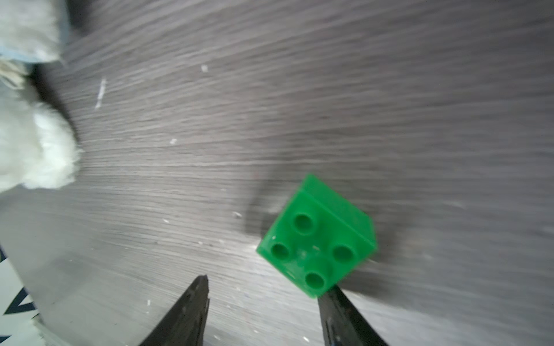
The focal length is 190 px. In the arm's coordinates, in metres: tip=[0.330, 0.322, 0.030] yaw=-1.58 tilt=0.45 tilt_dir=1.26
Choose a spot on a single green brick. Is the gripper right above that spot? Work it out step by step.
Single green brick: pixel (318, 240)
Where the gripper would land: (280, 262)
Offset right in the picture ≈ 0.022 m
Offset up in the picture ≈ 0.034 m
Picture right, in the arm's axes = (cos(yaw), sin(yaw)) = (cos(-1.58), sin(-1.58)) = (-0.009, -1.000)
Picture up, in the arm's axes = (-sin(yaw), cos(yaw)) = (1.000, -0.009)
Move = offset right * picture right + offset up * picture up = 0.022 * (-0.009, -1.000) + 0.034 * (1.000, -0.009) = (0.034, -0.022) m
Target = tip + move = (0.330, 0.322) + (0.034, -0.022) = (0.364, 0.300) m
Distance to move = sqrt(0.034^2 + (-0.022)^2) = 0.040 m
Lined up (within 0.02 m)? 0.040 >= 0.02, so no
